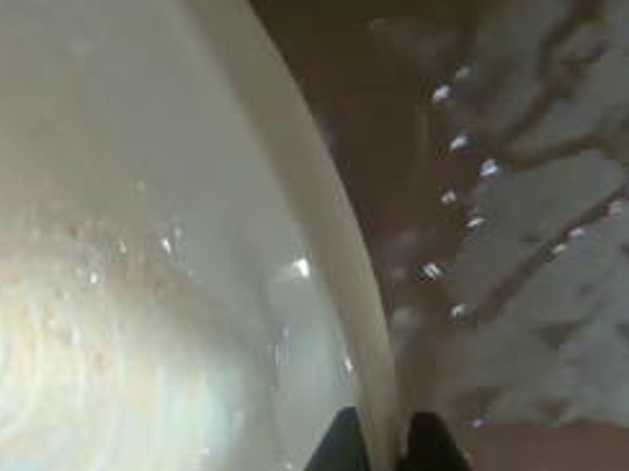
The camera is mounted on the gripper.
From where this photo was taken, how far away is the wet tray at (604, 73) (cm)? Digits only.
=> 14.2
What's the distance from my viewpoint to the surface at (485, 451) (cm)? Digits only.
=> 19.1
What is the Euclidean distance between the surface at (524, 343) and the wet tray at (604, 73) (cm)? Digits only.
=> 6.1
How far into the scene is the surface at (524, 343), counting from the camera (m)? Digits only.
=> 0.174
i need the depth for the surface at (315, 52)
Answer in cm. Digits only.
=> 15.0
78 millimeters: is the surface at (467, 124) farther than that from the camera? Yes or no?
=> Yes.
